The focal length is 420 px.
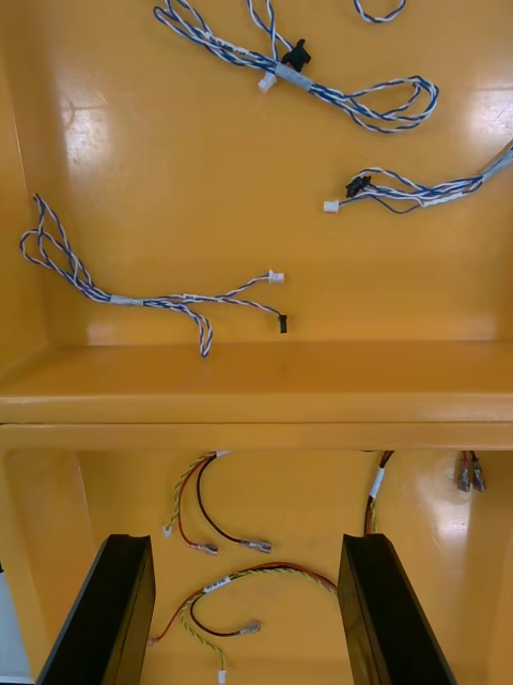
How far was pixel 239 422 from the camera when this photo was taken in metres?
0.205

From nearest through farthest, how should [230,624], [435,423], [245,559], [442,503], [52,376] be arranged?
[435,423] → [52,376] → [442,503] → [245,559] → [230,624]

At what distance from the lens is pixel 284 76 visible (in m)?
0.207

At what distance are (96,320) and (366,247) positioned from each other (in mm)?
166

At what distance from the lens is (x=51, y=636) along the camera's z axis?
0.260 m

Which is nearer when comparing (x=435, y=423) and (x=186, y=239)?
(x=435, y=423)

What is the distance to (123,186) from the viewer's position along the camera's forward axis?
0.235m

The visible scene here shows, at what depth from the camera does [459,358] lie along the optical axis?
23.4cm

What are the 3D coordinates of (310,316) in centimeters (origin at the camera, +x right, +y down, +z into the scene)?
(3.7, -1.5, 25.1)

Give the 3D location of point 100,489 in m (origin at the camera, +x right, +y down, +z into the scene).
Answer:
(-0.104, 0.104, 0.297)

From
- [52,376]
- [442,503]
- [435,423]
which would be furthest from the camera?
[442,503]

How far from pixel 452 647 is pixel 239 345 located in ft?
0.965

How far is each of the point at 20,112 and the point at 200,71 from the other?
10.1 centimetres

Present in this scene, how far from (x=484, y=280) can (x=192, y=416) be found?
18.1 cm

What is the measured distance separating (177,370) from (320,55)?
176mm

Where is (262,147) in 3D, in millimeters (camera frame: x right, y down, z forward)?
(8, -104, 224)

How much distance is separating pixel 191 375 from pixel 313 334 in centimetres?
7.9

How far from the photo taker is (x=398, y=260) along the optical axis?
9.39 inches

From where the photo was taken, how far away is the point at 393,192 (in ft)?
0.731

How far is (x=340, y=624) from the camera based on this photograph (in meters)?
0.322

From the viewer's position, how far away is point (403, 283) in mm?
242

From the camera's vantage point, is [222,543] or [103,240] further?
[222,543]
